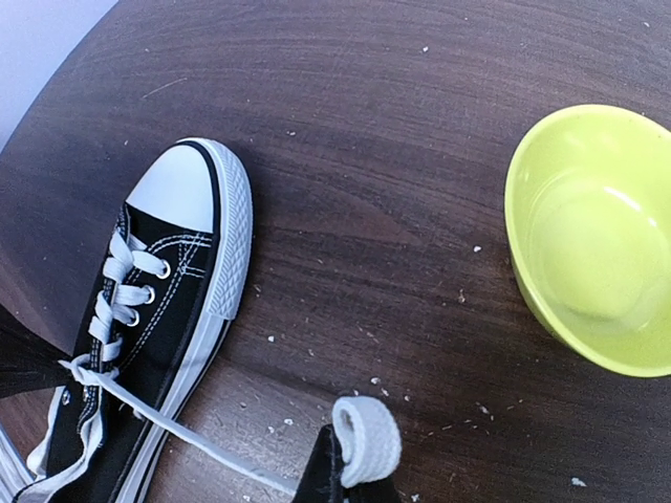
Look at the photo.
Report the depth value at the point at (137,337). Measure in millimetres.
154 mm
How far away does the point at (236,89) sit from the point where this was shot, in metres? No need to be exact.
0.24 m
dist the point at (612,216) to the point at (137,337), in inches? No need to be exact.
10 in
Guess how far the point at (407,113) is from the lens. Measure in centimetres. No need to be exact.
20 cm
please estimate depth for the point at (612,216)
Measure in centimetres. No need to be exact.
14 cm
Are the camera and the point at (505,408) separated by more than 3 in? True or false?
true
